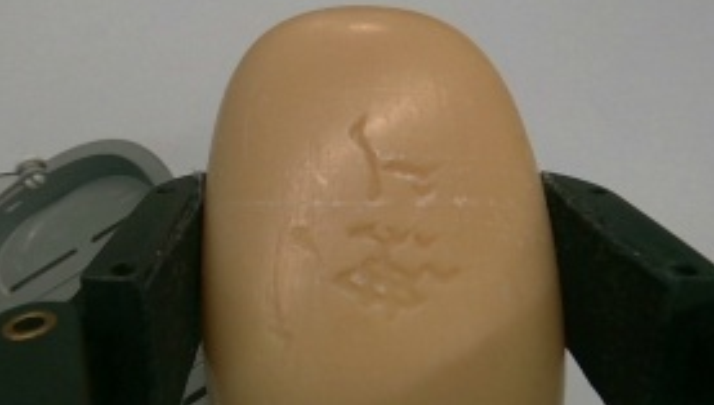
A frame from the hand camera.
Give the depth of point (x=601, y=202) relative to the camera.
Point (x=601, y=202) lies at roughly 9.0 cm from the camera.
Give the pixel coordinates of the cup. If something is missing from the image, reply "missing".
missing
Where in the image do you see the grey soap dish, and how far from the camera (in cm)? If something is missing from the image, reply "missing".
(x=11, y=246), 18.3 cm
